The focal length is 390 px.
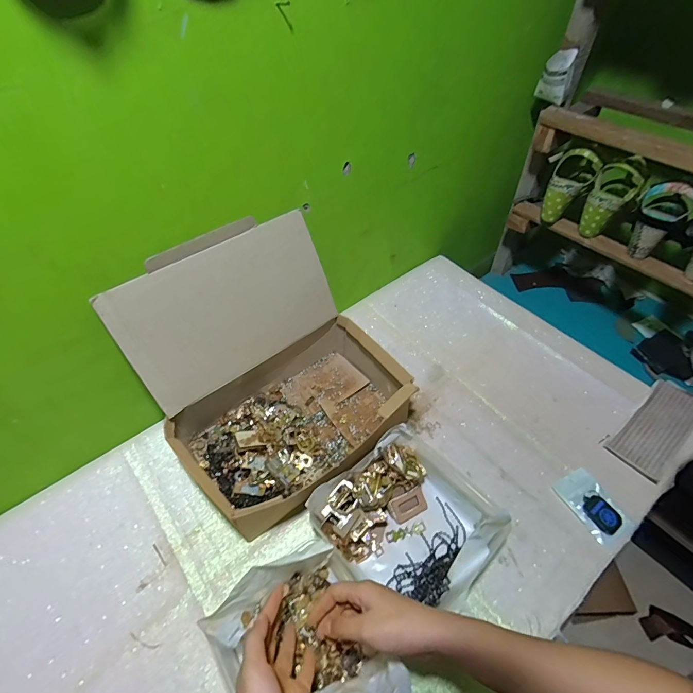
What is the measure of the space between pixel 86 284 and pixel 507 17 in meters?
0.782

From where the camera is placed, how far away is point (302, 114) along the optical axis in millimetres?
519

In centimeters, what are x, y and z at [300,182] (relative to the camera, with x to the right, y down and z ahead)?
(-6.8, -24.3, 57.6)

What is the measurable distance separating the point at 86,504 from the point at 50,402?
0.552 ft

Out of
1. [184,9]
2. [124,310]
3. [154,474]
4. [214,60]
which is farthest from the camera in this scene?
[154,474]

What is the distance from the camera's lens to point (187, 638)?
1.579 feet

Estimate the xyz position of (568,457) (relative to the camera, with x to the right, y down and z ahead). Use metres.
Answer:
(0.361, 0.181, 0.631)

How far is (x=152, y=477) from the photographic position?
23.99 inches

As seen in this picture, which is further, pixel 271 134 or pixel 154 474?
pixel 154 474

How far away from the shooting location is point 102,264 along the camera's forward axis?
1.519 ft

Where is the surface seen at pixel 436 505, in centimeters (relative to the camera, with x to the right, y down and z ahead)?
(13.4, 23.6, 57.5)

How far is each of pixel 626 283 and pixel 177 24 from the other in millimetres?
1114

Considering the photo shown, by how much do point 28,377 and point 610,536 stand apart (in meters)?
0.811

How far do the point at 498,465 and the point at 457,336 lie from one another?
0.867ft

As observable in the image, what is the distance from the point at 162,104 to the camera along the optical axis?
16.01 inches

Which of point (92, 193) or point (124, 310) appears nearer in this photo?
point (92, 193)

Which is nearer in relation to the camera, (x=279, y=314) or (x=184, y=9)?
(x=184, y=9)

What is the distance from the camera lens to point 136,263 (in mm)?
483

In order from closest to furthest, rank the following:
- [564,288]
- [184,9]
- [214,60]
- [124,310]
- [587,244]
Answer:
1. [184,9]
2. [214,60]
3. [124,310]
4. [587,244]
5. [564,288]

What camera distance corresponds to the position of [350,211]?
675 millimetres

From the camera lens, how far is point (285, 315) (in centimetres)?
62.5

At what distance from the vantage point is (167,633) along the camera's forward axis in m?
0.485

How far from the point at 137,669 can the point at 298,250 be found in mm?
580
